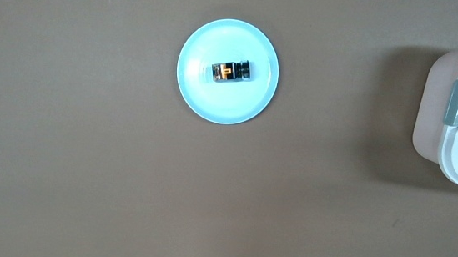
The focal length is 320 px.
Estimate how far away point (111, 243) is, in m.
0.69
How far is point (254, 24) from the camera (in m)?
0.59
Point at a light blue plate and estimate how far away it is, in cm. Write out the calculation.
Location: (228, 40)
Endpoints: (227, 19), (227, 123)
Size in pixels = 123 − 19 = 104 px
True size ≈ 18.5 cm
Distance = focal length × true size / size in pixels = 320 × 18.5 / 104 = 56.9 cm
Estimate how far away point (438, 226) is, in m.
0.65
